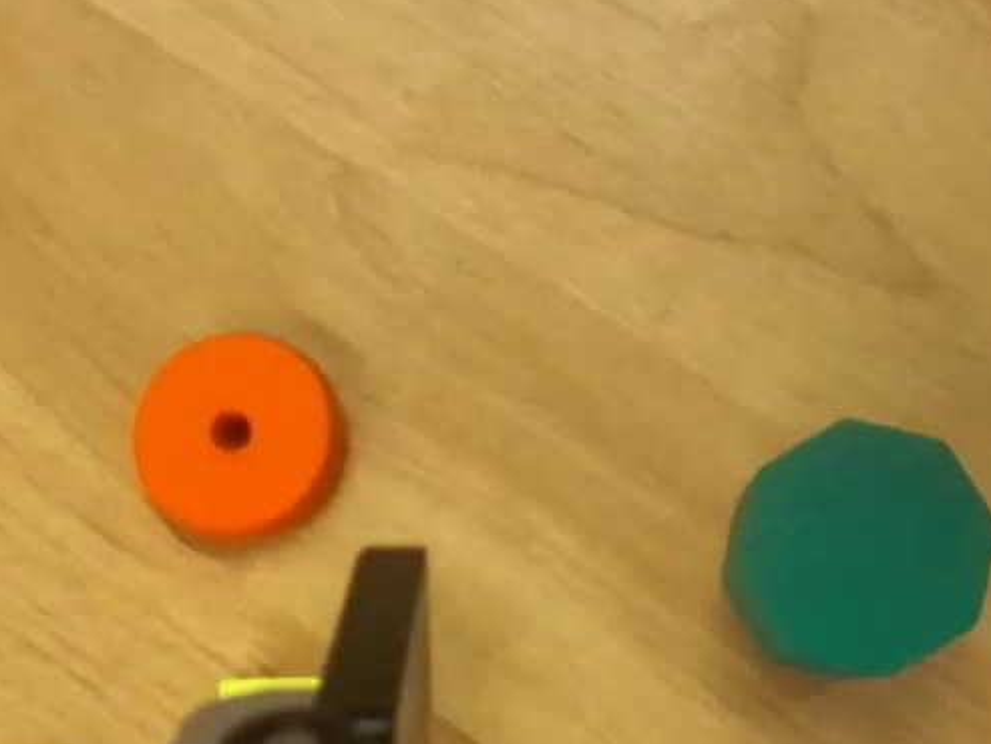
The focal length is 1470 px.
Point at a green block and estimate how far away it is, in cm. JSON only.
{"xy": [865, 553], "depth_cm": 22.1}
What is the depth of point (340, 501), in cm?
26.8
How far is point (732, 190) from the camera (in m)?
0.272
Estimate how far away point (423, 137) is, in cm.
27.8
